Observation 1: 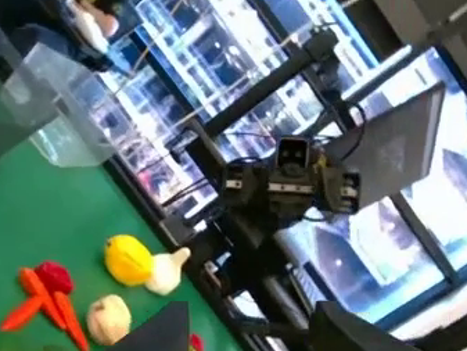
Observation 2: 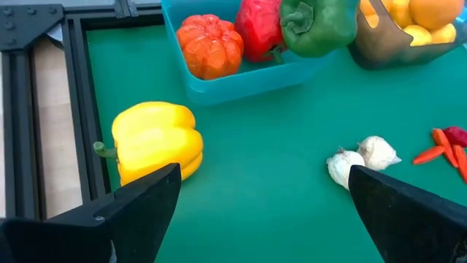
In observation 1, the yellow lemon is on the left.
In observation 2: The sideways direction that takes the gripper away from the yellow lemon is left.
